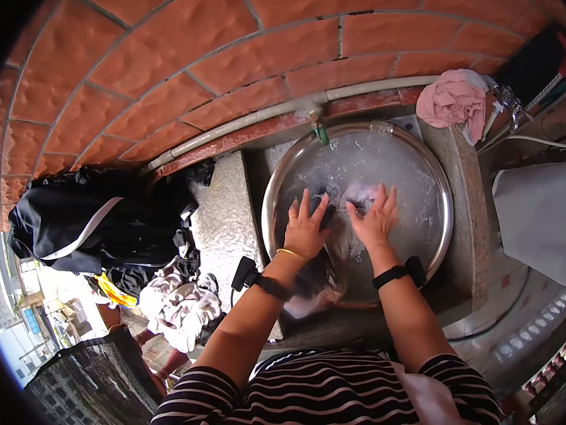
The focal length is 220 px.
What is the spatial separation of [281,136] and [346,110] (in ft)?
0.72

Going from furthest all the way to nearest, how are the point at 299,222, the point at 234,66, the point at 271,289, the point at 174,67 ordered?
the point at 299,222 → the point at 271,289 → the point at 234,66 → the point at 174,67

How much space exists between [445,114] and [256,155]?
50.5 cm

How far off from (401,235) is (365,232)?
0.457ft

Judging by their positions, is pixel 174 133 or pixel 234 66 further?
pixel 174 133

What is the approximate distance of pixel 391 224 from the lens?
471 millimetres

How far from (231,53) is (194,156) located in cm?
28.8

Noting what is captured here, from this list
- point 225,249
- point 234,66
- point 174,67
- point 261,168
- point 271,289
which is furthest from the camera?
point 261,168

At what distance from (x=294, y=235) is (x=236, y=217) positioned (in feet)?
0.53

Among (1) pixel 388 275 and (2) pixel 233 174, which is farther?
(2) pixel 233 174

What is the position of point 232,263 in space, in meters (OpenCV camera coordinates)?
(-0.130, 0.127, 0.530)

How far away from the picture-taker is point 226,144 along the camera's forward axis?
44.2 centimetres

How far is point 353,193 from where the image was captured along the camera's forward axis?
0.52 metres

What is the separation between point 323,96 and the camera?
0.36 metres

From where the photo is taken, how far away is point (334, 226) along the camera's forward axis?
54.4 cm

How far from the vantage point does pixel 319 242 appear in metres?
0.46

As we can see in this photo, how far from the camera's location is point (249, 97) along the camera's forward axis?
0.34 metres

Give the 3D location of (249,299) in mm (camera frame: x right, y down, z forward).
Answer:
(-60, 151, 355)

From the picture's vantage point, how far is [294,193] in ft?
1.76

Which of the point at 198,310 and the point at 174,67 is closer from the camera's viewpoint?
the point at 174,67

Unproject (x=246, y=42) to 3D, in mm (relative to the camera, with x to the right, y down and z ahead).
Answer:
(-50, -203, 200)

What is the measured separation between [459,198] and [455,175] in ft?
0.19

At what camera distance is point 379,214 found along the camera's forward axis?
0.47 m
